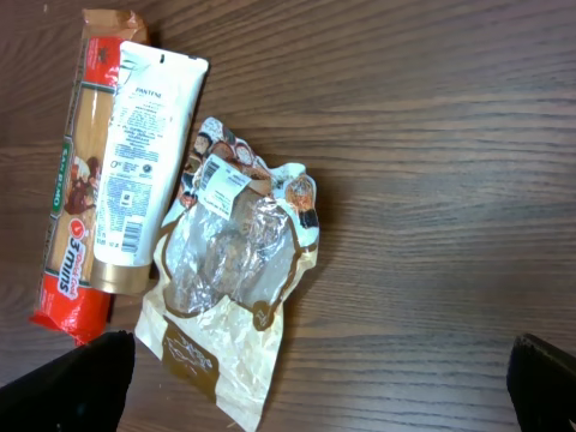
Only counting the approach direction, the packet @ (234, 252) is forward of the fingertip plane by 18.6 cm.
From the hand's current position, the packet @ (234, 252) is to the left.
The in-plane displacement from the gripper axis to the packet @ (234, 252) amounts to 6.5 cm left and 7.9 cm down.
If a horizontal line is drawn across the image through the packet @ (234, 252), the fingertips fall below it.
